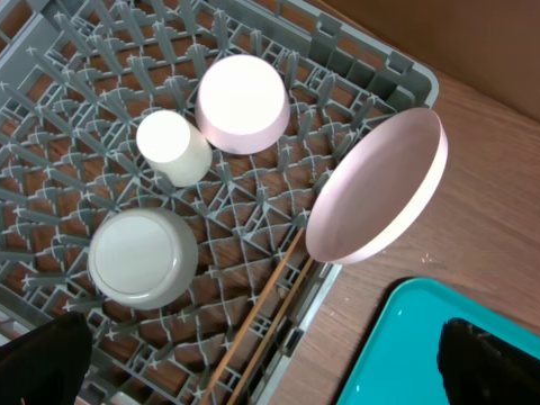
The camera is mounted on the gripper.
<question>Which is farther out, the pink dish or the grey dish rack?</question>
<answer>The grey dish rack</answer>
<question>Please work out how wide the pink dish is.</question>
<answer>10.5 cm</answer>
<question>How far from the grey dish rack seen at (12, 101) is the pink dish seen at (242, 104)?</question>
<answer>32.3 cm</answer>
